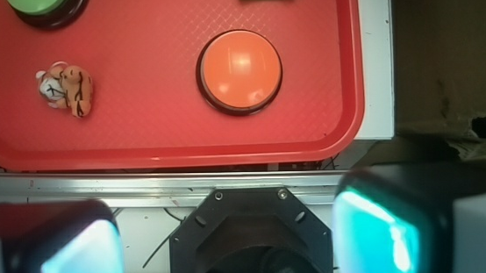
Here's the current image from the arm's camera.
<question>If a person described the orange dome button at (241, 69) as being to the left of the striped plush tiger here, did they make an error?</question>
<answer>Yes.</answer>
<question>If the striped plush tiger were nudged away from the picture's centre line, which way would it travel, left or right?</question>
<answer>Left.</answer>
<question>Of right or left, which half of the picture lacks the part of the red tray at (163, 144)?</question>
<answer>Right.</answer>
